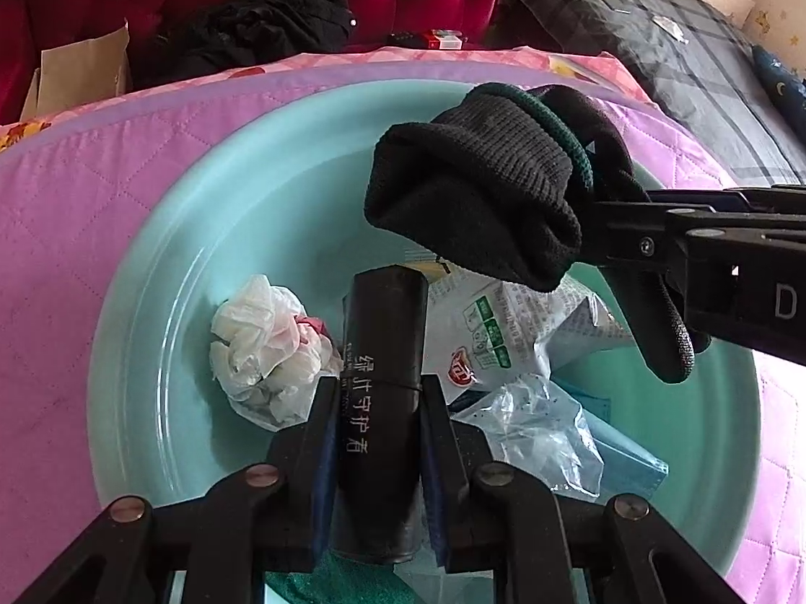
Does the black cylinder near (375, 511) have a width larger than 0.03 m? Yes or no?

No.

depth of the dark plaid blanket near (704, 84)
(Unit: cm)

87.1 cm.

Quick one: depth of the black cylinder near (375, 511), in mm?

96 mm.

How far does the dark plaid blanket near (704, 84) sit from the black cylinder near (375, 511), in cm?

131.6 cm.

